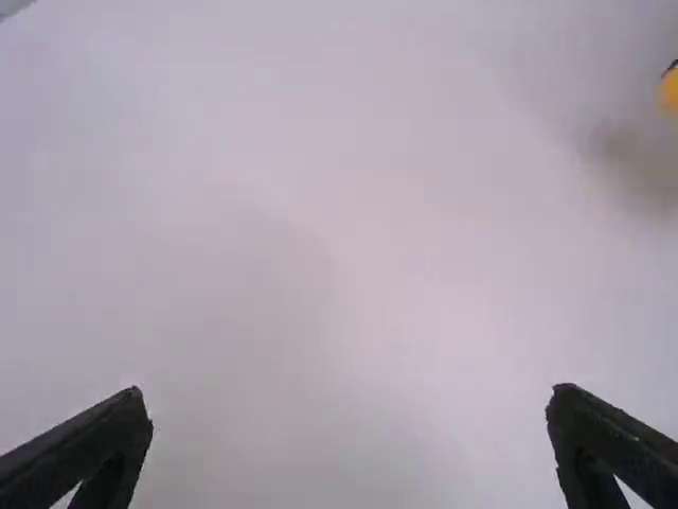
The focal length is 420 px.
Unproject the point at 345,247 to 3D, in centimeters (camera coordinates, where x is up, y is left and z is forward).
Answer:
(0.5, 0.1, 19.9)

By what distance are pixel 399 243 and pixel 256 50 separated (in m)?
0.146

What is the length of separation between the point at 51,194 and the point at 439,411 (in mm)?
214

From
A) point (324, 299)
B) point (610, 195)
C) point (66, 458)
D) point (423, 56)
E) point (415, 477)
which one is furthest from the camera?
point (423, 56)

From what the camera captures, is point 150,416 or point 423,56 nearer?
point 150,416

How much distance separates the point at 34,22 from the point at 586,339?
35.2 centimetres

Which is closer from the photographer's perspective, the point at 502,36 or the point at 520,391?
the point at 520,391

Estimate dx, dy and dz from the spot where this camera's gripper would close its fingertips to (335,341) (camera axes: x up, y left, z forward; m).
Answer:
(-0.002, 0.006, 0.088)

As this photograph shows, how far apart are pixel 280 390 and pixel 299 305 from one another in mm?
38

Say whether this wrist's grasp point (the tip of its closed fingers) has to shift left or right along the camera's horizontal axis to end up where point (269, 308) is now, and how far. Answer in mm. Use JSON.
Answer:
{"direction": "left", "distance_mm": 36}

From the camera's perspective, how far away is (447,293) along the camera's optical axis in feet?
0.629

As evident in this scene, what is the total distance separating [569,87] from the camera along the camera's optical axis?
23.6 centimetres

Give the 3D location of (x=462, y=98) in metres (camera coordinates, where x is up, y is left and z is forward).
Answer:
(0.090, -0.064, 0.232)

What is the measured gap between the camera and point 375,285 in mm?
192

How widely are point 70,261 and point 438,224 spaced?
6.96 inches

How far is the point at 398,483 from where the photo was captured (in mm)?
163

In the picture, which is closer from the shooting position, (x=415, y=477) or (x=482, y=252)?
(x=415, y=477)

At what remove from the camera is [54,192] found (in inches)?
8.14

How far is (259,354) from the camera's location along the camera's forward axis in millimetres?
180

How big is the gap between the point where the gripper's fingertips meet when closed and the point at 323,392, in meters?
0.084

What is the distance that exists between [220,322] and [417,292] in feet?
0.297

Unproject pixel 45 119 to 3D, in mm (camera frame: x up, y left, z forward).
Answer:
(76, 165, 223)

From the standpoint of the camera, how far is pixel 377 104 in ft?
0.753

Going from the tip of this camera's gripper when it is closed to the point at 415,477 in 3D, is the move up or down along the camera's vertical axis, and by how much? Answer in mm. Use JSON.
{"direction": "down", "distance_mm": 53}

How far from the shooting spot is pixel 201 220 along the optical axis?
20.3 centimetres

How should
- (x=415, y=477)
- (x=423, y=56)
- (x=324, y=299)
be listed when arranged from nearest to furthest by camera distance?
(x=415, y=477)
(x=324, y=299)
(x=423, y=56)

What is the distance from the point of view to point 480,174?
21.5cm
